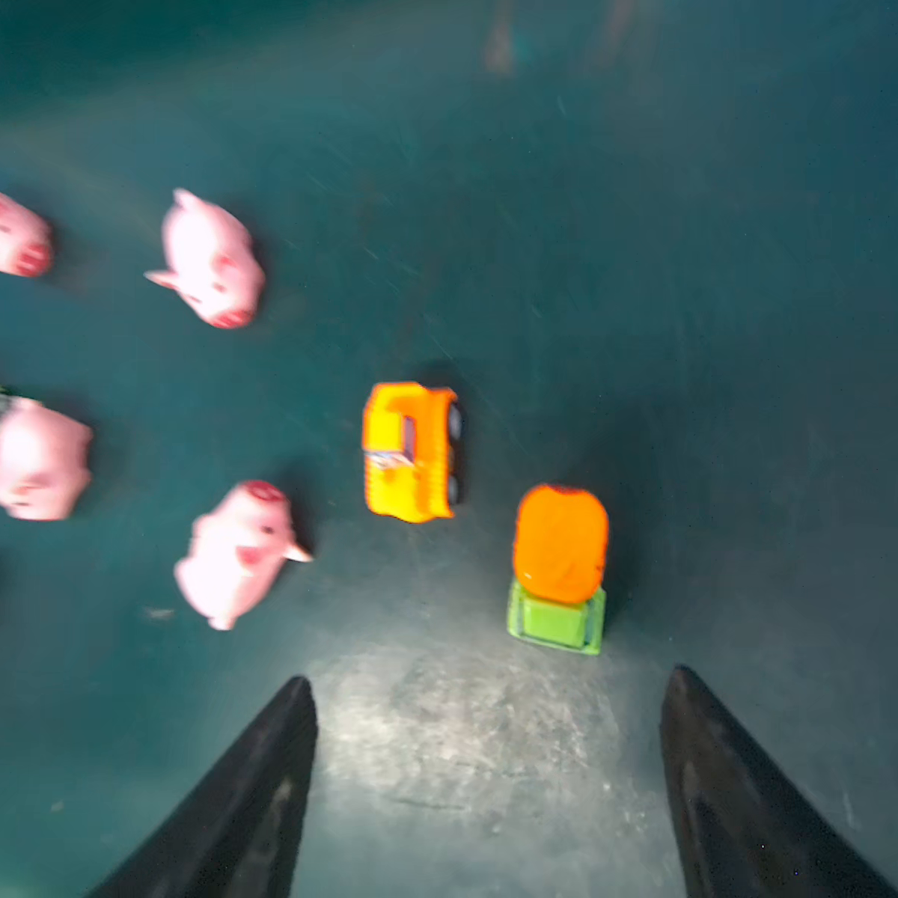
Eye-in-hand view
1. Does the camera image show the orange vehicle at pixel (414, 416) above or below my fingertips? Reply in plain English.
The orange vehicle at pixel (414, 416) appears above the fingertips in the camera image.
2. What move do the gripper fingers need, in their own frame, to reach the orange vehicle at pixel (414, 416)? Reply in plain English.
Expressed in the hand's own frame, the displacement to the orange vehicle at pixel (414, 416) is 1.8 centimeters to the left, 1.1 centimeters up and 8.9 centimeters forward.
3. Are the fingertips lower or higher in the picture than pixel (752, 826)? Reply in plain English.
The fingertips are higher in the picture.
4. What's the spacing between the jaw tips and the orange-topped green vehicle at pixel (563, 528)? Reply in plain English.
The orange-topped green vehicle at pixel (563, 528) is located 5.7 centimeters from the end effector's fingertips.
